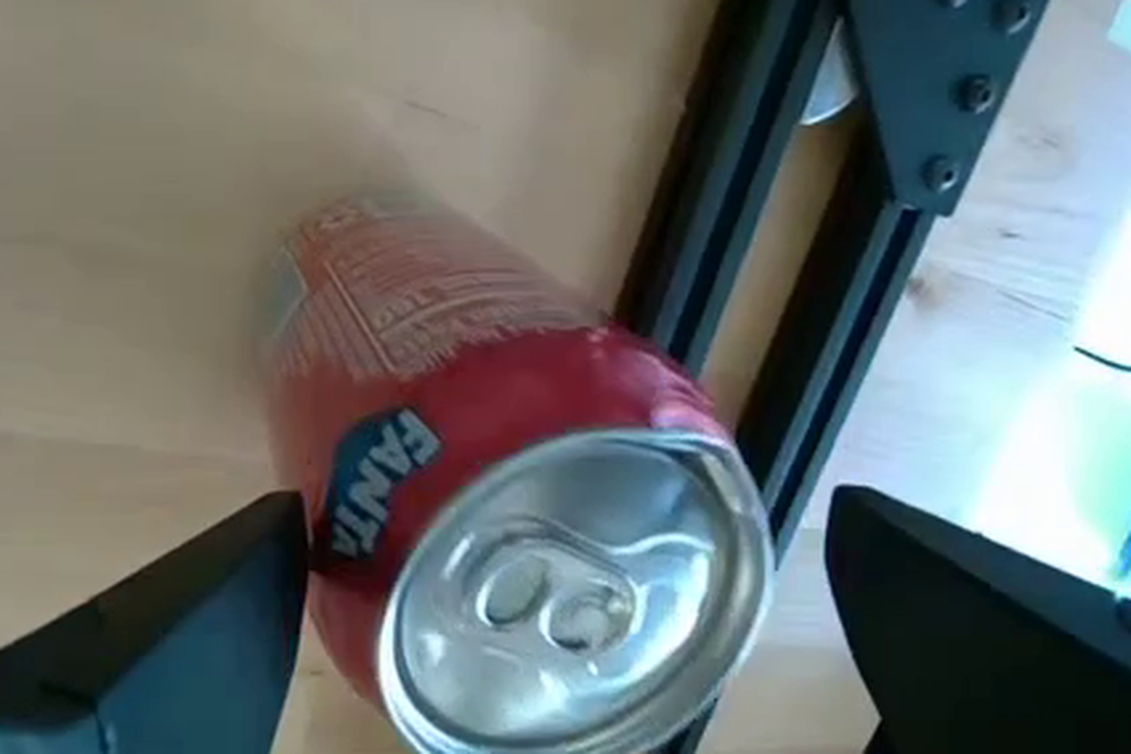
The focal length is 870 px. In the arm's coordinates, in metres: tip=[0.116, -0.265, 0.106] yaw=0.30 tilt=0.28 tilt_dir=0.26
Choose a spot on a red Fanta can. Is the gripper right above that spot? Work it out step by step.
Red Fanta can: at (495, 537)
Going straight down, the gripper lands at: (568, 536)
Gap right in the image ≈ -0.011 m
Gap up in the image ≈ 0.002 m
Image right, in the arm's axes = (cos(yaw), sin(yaw)) = (cos(0.30), sin(0.30)) = (0.955, 0.296)
Image up, in the arm's axes = (-sin(yaw), cos(yaw)) = (-0.296, 0.955)
Move = gap right × image right + gap up × image up = -0.011 × (0.955, 0.296) + 0.002 × (-0.296, 0.955) = (-0.011, -0.001) m
Goal = tip + move = (0.116, -0.265) + (-0.011, -0.001) = (0.105, -0.266) m
Distance to move = √((-0.011)² + (-0.001)²) = 0.011 m
Lined up (within 0.02 m)? 0.011 < 0.02, so yes
